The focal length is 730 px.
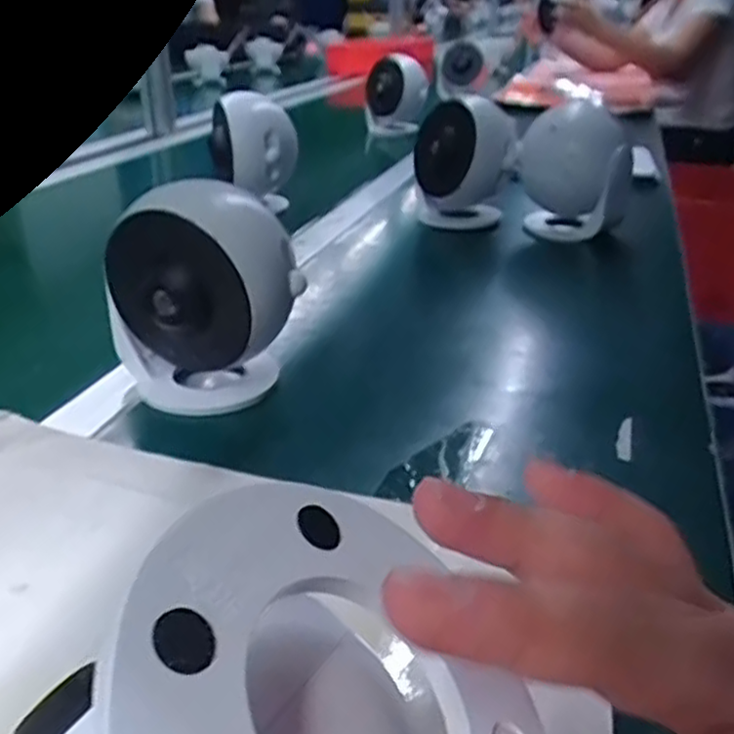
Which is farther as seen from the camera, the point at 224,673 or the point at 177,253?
the point at 177,253

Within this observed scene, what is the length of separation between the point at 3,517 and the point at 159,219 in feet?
0.585

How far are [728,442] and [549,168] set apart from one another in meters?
0.888

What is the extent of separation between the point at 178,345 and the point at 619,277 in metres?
0.426

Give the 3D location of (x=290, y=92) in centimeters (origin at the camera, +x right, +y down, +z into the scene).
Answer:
(-20.3, -73.0, 193.5)

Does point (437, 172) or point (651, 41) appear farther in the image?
point (651, 41)

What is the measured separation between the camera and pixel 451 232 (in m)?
0.801

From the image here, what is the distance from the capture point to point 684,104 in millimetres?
1853

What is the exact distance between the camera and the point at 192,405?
461 mm

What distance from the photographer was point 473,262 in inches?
31.66

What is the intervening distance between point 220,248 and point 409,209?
42.3cm

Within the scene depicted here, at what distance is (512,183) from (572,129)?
85 mm

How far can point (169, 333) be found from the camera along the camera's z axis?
17.56 inches

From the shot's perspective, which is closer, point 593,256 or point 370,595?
point 370,595

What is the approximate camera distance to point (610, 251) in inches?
27.82

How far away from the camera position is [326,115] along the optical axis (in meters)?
1.912

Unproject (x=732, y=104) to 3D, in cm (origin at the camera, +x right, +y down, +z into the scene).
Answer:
(91.2, -65.4, 181.7)

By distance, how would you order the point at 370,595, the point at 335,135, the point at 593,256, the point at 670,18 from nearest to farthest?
the point at 370,595
the point at 593,256
the point at 670,18
the point at 335,135

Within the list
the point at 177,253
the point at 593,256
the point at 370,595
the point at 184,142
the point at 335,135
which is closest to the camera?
the point at 370,595

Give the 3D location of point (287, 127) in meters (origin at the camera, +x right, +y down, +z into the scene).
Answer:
(-0.087, -0.261, 0.793)

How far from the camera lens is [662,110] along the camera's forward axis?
6.141 ft

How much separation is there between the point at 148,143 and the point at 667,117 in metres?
1.377

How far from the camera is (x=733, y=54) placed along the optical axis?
1567 mm
